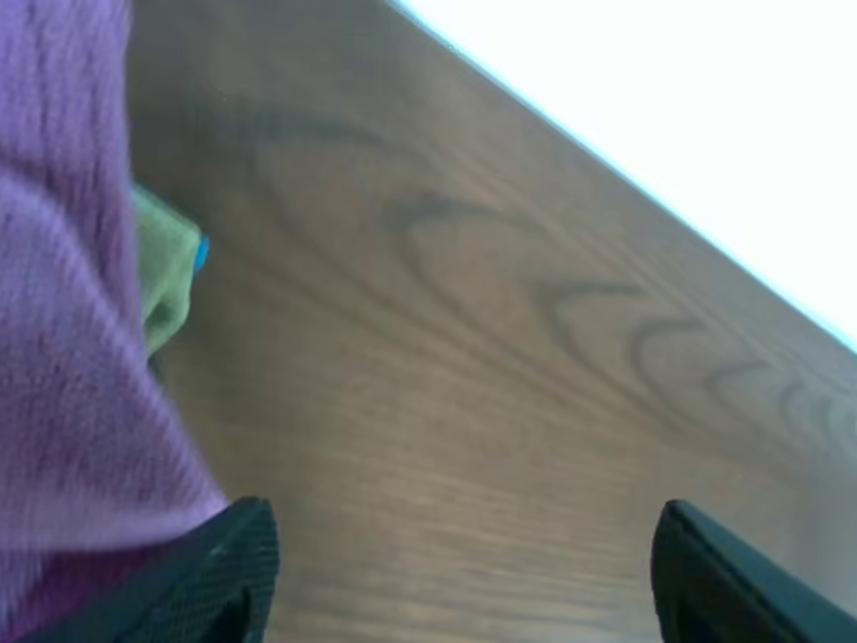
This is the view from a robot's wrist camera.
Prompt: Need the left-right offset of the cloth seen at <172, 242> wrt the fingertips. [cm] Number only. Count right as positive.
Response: -8.9

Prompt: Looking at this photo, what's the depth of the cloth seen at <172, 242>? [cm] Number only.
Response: 18.0

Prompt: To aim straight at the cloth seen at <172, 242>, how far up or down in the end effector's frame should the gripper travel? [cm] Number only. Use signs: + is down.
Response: -1.6

